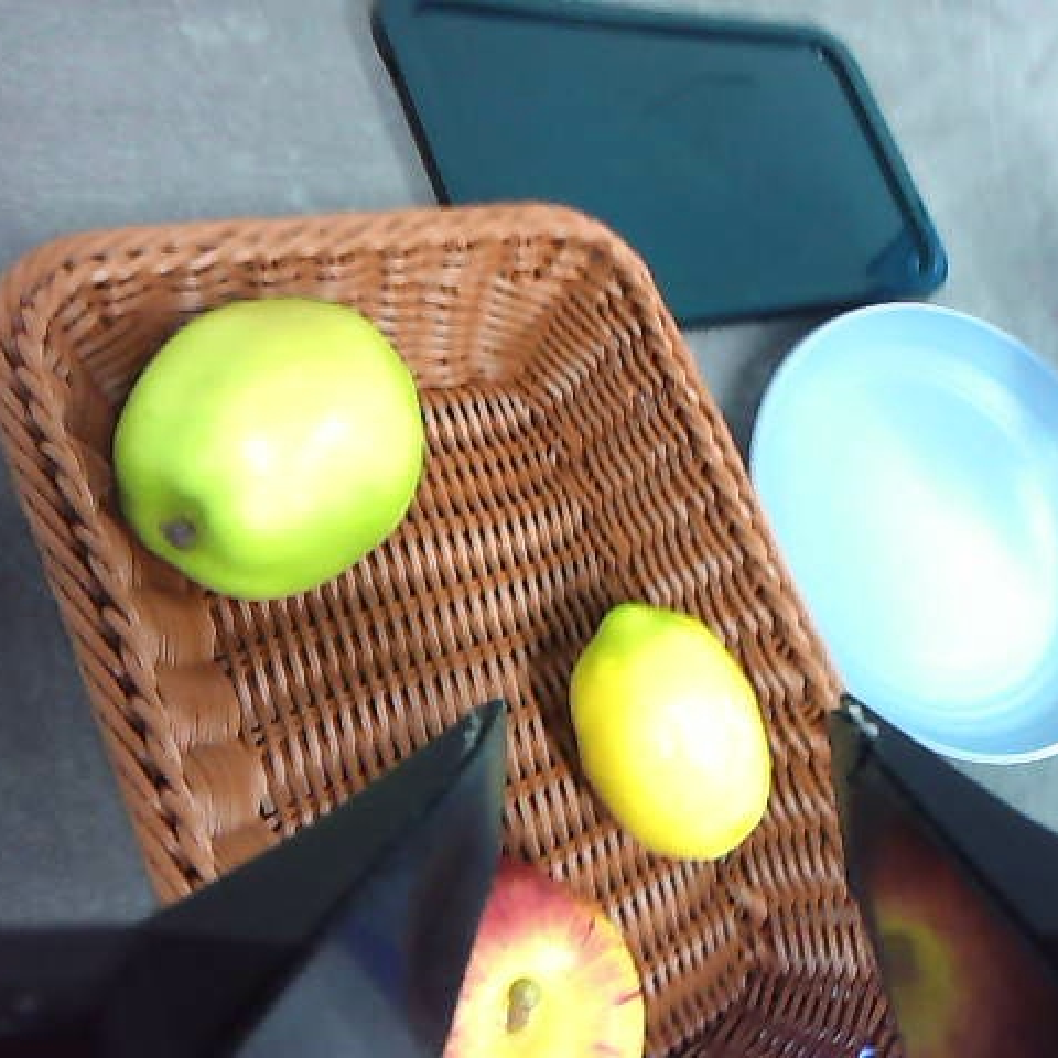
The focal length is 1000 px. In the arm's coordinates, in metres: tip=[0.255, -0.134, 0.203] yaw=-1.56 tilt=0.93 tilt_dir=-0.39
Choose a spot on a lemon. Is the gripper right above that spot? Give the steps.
Lemon: at (671, 730)
Spot straight below the gripper: (355, 906)
Error right in the picture ~ 0.065 m
Error up in the picture ~ 0.041 m
Picture right, in the arm's axes = (cos(yaw), sin(yaw)) = (cos(-1.56), sin(-1.56)) = (0.011, -1.000)
Picture up, in the arm's axes = (-sin(yaw), cos(yaw)) = (1.000, 0.011)
Move = error right * picture right + error up * picture up = 0.065 * (0.011, -1.000) + 0.041 * (1.000, 0.011) = (0.042, -0.065) m
Goal = tip + move = (0.255, -0.134) + (0.042, -0.065) = (0.297, -0.199) m
Distance to move = sqrt(0.042**2 + (-0.065)**2) = 0.077 m
Lined up (within 0.02 m)? 0.077 >= 0.02, so no
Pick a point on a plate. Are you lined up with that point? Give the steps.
Plate: at (942, 530)
Spot straight below the gripper: (355, 906)
Error right in the picture ~ 0.242 m
Error up in the picture ~ 0.175 m
Picture right, in the arm's axes = (cos(yaw), sin(yaw)) = (cos(-1.56), sin(-1.56)) = (0.011, -1.000)
Picture up, in the arm's axes = (-sin(yaw), cos(yaw)) = (1.000, 0.011)
Move = error right * picture right + error up * picture up = 0.242 * (0.011, -1.000) + 0.175 * (1.000, 0.011) = (0.178, -0.240) m
Goal = tip + move = (0.255, -0.134) + (0.178, -0.240) = (0.433, -0.374) m
Distance to move = sqrt(0.178**2 + (-0.240)**2) = 0.299 m
Lined up (within 0.02 m)? 0.299 >= 0.02, so no
